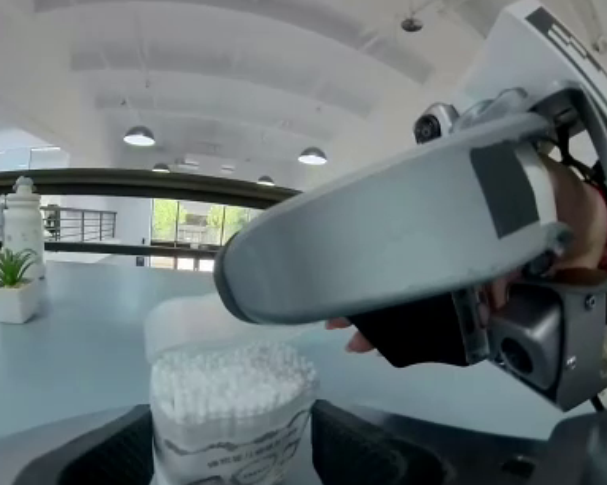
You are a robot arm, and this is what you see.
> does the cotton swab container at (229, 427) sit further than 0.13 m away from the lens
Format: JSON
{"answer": false}
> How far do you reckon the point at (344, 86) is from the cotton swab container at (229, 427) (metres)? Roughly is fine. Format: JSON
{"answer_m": 5.35}
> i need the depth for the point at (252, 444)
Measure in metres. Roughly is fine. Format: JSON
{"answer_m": 0.06}
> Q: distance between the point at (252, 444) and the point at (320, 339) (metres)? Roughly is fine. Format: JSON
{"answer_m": 0.25}
